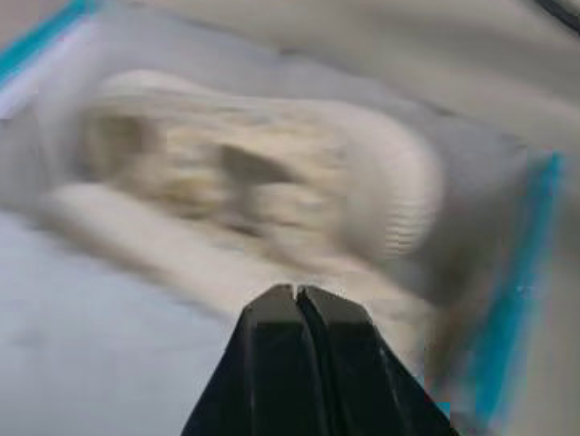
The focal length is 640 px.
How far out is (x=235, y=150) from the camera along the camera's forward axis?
0.24 meters

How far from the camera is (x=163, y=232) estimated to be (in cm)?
22.8

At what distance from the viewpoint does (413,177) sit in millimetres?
249

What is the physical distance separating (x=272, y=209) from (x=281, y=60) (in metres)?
0.08

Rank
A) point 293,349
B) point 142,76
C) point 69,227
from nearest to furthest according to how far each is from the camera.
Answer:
point 293,349
point 69,227
point 142,76

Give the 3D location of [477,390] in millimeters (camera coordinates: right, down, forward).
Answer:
(53, 49, 180)

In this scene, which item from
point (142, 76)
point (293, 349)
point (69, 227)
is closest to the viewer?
point (293, 349)

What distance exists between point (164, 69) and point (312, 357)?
0.23 meters

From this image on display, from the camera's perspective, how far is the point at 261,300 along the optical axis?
0.08 m

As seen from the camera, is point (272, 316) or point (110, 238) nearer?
point (272, 316)

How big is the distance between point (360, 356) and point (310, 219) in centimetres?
17.2

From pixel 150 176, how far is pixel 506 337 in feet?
0.45

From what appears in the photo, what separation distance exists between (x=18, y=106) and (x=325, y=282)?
137 mm

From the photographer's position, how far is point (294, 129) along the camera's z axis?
0.25 meters

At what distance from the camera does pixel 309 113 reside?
0.27 metres

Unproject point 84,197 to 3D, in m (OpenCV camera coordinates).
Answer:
(-0.076, -0.008, 0.232)

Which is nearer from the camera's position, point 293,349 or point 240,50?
point 293,349

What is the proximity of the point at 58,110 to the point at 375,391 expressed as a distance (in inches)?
9.12

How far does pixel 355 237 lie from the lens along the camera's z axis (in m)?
0.25

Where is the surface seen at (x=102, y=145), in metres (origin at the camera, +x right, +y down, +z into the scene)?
(-0.076, -0.029, 0.254)

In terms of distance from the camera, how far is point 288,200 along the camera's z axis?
0.24 m

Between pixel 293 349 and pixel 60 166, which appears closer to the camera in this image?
pixel 293 349

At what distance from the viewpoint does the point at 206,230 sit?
232 mm
